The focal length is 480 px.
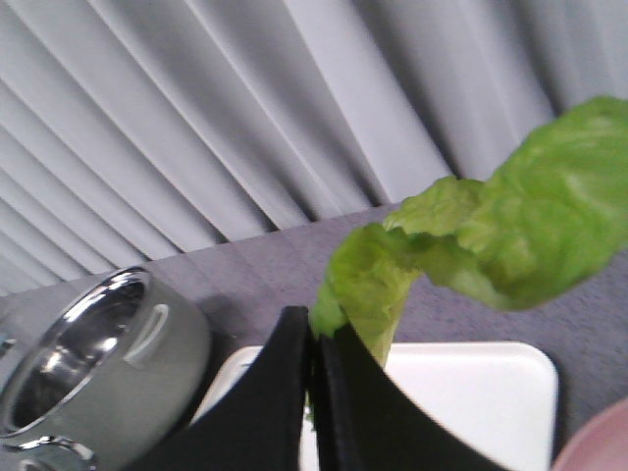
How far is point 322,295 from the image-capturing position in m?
0.117

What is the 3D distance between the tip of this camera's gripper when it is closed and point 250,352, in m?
0.498

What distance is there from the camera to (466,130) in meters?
0.570

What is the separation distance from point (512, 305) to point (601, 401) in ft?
1.020

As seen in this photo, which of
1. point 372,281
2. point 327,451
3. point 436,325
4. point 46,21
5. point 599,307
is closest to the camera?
point 327,451

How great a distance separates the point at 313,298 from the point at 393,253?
1.685 ft

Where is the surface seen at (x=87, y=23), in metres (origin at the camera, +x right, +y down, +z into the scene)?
(-0.307, -0.268, 0.666)

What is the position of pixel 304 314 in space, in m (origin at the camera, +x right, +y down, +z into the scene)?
(-0.002, 0.021, 0.110)

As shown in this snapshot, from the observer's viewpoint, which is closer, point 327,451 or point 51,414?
point 327,451

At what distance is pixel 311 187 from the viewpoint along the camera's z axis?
74.7 cm

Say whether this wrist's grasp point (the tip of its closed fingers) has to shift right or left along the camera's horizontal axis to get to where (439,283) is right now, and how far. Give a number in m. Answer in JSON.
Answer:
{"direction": "right", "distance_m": 0.029}

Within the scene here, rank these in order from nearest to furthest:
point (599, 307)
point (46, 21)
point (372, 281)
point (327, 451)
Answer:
1. point (327, 451)
2. point (372, 281)
3. point (599, 307)
4. point (46, 21)

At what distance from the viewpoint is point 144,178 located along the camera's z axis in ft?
2.827

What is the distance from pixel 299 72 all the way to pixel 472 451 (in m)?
0.577

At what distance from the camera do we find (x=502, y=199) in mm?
98

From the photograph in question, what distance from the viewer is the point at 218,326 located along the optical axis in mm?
693

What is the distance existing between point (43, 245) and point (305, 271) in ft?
2.615

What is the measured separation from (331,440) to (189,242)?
0.908m

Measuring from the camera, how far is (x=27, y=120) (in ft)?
2.808

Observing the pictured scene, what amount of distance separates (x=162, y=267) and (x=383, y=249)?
936 millimetres

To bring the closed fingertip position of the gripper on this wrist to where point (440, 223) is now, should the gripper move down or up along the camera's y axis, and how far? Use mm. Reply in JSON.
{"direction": "up", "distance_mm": 29}

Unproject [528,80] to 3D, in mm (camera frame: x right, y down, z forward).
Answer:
(213, -139, 489)

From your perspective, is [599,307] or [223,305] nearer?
[599,307]

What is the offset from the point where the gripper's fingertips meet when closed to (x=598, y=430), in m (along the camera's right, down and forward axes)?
(0.176, 0.100, 0.183)

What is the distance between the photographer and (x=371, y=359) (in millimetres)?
91

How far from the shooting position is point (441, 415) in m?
0.399

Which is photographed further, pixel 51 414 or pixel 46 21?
pixel 46 21
